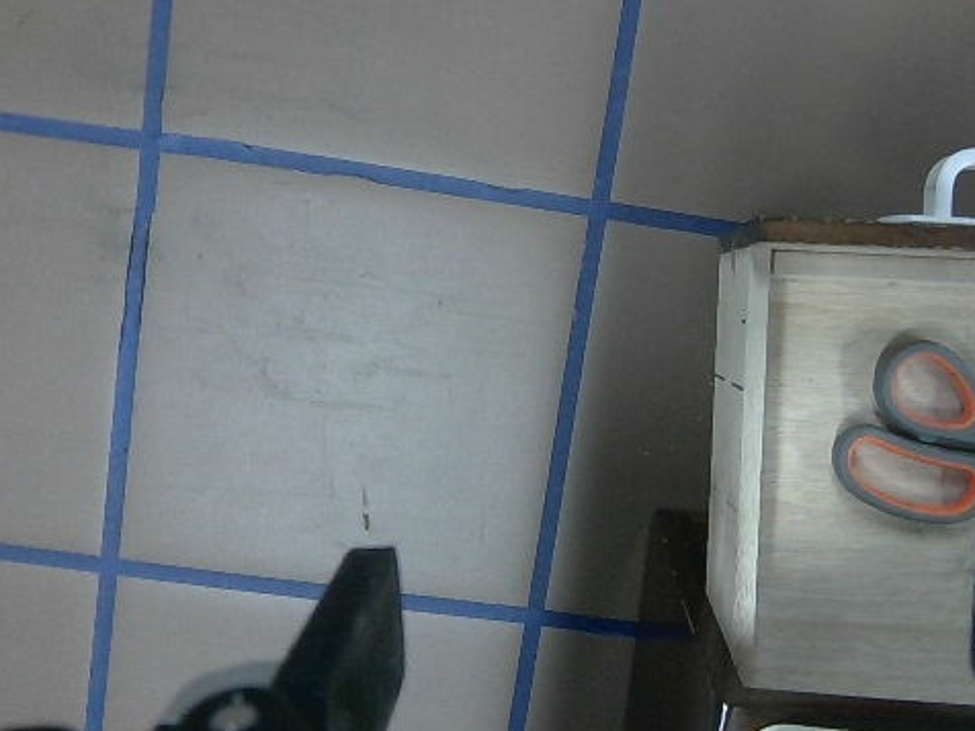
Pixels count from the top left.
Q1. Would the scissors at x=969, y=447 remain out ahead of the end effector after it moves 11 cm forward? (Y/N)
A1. Y

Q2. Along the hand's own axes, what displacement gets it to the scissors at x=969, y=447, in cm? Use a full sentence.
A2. The hand-frame displacement from the fingertips to the scissors at x=969, y=447 is 13.9 cm right, 7.2 cm down and 26.0 cm forward.

